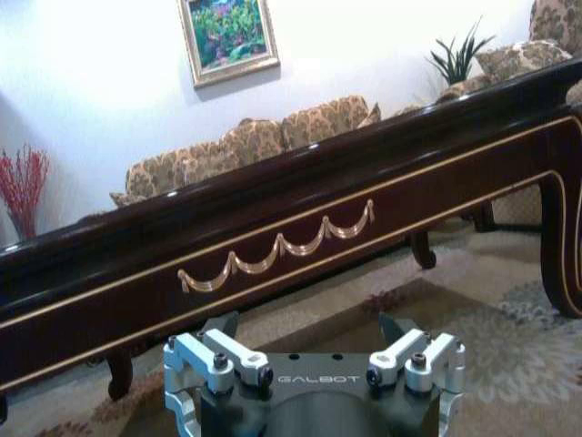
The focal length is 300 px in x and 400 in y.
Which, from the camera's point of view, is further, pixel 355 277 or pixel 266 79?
pixel 266 79

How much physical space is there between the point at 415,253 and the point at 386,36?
1979 mm

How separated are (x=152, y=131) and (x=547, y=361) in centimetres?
271.7

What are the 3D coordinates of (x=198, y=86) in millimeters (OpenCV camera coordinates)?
(-831, -899, 2582)

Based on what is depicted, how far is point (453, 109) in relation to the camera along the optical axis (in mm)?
691

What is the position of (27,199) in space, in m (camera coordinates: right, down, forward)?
(-2.063, -0.133, 2.275)

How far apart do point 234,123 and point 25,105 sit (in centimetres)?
167.8

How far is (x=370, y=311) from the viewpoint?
1.227 m

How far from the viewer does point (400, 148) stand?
0.697 meters

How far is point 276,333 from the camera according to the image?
134.7cm

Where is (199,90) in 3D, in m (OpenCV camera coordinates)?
(-0.824, -0.870, 2.585)

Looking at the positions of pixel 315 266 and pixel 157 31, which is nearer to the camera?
pixel 315 266

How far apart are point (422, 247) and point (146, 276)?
4.191 feet

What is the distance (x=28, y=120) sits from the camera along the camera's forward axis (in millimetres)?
2399

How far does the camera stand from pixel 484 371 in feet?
2.349

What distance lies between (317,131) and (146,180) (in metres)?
1.359

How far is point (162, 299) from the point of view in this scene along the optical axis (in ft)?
2.085

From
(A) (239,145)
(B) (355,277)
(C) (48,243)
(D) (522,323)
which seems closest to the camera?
(C) (48,243)

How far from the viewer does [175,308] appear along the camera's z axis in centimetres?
63.9

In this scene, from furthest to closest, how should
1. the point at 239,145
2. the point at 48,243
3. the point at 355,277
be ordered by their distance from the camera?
the point at 239,145, the point at 355,277, the point at 48,243

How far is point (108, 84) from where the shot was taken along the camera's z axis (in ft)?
8.132

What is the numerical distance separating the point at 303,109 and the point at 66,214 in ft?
6.810

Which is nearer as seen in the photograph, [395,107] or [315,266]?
[315,266]
